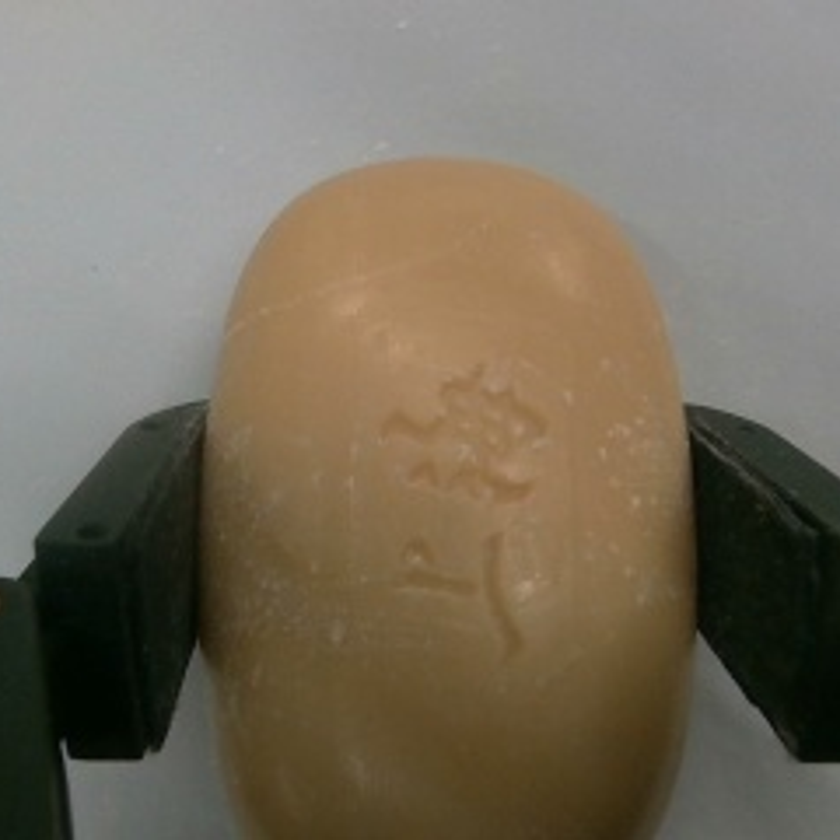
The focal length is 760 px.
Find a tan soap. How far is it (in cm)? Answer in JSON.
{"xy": [449, 551], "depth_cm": 6.7}
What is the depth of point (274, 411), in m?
0.071
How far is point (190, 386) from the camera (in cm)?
10.7
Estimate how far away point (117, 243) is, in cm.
11.0
